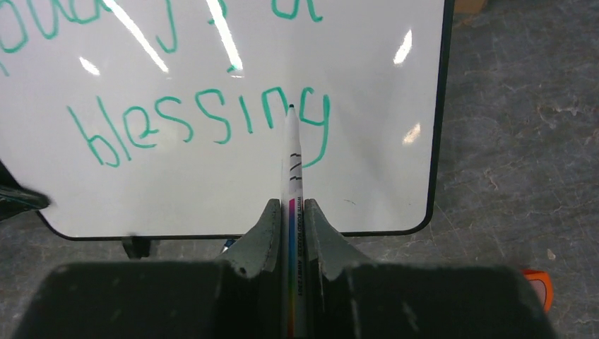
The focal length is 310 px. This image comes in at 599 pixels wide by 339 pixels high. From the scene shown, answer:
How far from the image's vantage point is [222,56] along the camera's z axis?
0.221 m

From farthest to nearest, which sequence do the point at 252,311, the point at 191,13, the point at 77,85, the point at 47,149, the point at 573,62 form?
the point at 573,62 > the point at 47,149 > the point at 77,85 > the point at 191,13 > the point at 252,311

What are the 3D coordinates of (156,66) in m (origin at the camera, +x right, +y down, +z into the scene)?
(-0.108, -0.080, 0.231)

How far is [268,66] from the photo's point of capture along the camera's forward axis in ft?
0.722

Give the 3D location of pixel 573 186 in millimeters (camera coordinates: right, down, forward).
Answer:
(266, 15, 292)

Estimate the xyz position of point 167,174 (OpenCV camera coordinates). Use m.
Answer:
(-0.123, 0.004, 0.287)

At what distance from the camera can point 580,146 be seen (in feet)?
0.981

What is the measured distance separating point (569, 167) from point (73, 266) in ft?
1.288

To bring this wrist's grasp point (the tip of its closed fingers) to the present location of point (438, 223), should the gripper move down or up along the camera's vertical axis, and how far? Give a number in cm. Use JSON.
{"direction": "down", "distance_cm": 3.6}

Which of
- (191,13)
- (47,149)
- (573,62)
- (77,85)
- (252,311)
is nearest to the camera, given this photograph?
(252,311)

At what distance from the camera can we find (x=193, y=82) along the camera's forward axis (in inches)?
9.21

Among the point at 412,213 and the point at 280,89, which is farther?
the point at 412,213

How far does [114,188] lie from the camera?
0.306m

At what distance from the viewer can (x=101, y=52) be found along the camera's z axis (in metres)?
0.231

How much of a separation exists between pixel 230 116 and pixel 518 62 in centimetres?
31.5

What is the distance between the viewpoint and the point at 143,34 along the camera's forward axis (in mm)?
220

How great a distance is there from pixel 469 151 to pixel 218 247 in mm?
291

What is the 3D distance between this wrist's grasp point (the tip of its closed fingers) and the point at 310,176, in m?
0.118

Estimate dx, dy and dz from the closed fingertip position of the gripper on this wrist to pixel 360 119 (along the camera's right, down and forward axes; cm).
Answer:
(4.9, -5.6, 8.3)

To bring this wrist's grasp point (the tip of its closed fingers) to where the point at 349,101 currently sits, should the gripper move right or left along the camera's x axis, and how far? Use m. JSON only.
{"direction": "right", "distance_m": 0.039}

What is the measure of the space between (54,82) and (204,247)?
0.210 meters

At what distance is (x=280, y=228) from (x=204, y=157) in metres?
0.182

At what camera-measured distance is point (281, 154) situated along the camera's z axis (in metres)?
0.258

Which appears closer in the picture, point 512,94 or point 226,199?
point 226,199

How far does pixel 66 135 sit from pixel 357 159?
265 millimetres

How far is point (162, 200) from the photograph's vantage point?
305mm
